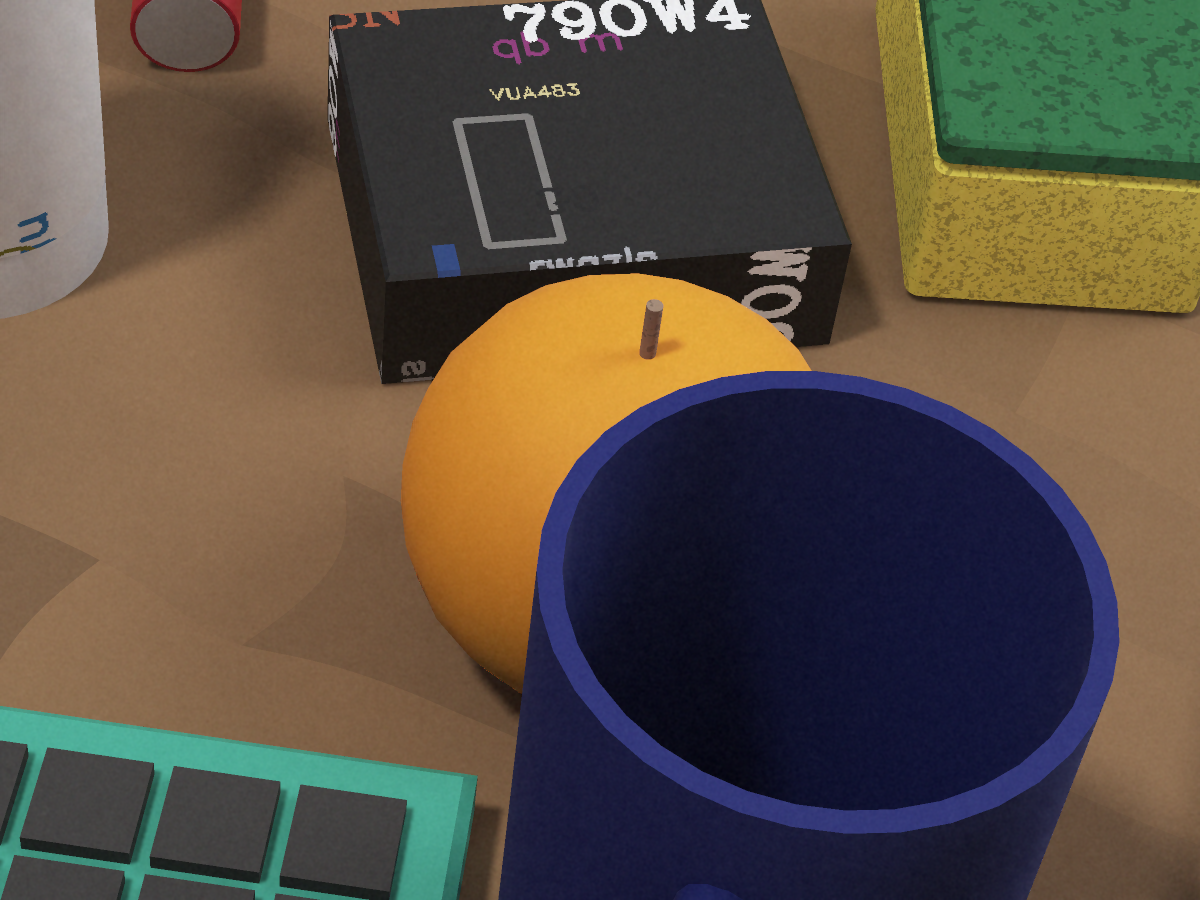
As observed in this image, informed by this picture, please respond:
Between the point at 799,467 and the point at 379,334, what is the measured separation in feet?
0.463

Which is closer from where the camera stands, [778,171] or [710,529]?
[710,529]

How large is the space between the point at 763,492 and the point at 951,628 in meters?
0.032

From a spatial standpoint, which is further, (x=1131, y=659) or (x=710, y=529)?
(x=1131, y=659)

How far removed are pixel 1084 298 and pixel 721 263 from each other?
7.6 cm

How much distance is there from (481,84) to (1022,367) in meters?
0.112

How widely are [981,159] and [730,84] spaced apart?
5.1 cm

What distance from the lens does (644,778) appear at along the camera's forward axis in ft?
0.973

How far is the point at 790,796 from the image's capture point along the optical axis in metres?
0.400

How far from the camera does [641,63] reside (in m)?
0.496

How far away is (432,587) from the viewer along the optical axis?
407mm

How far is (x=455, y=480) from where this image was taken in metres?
0.396

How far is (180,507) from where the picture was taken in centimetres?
45.2

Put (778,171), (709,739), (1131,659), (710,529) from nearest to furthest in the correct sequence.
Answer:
1. (710,529)
2. (709,739)
3. (1131,659)
4. (778,171)

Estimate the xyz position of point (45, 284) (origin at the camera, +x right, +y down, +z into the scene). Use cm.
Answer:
(-9.8, -2.9, 47.5)

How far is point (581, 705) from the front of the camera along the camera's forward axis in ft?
0.985

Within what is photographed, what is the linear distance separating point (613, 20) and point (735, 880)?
240 millimetres

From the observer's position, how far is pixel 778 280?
1.554ft

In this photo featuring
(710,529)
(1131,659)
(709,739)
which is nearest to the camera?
(710,529)

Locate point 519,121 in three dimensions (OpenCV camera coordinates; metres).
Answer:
(-0.015, -0.059, 0.482)

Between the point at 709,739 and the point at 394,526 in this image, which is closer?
the point at 709,739

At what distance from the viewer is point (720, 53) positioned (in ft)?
1.640

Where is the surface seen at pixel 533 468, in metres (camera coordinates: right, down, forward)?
(-0.010, 0.003, 0.388)
